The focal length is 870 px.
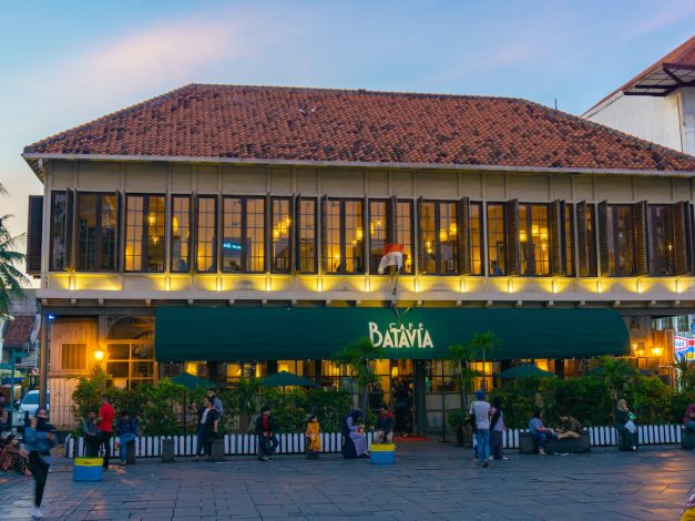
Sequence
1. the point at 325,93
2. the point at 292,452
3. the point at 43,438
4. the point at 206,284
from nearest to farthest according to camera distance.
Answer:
1. the point at 43,438
2. the point at 292,452
3. the point at 206,284
4. the point at 325,93

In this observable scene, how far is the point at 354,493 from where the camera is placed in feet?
53.3

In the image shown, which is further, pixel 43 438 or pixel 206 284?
pixel 206 284

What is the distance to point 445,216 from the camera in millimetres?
30018

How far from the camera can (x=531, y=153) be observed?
30614 millimetres

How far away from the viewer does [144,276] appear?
27.9 m

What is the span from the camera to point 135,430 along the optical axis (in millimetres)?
22247

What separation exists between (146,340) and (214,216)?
467cm

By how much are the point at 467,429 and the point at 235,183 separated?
11.0 meters

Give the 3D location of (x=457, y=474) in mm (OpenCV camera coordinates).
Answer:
(2432, 4754, 19189)

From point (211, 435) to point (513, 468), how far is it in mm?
8009

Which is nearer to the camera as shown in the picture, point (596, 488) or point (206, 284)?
point (596, 488)

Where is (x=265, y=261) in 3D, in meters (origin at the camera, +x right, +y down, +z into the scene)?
(-2.71, 0.02, 28.58)

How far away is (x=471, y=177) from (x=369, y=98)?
6685mm

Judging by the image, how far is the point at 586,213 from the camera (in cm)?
3069

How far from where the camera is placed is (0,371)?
236 ft

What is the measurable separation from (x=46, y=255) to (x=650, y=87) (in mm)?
29045

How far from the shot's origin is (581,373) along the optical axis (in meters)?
31.5

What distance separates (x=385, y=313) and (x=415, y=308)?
3.70 feet

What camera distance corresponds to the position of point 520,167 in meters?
29.4

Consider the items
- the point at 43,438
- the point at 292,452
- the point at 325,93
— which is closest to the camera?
the point at 43,438

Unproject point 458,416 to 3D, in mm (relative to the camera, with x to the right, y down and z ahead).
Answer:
(3287, 4618, 25674)

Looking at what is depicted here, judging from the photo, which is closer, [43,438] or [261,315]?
[43,438]
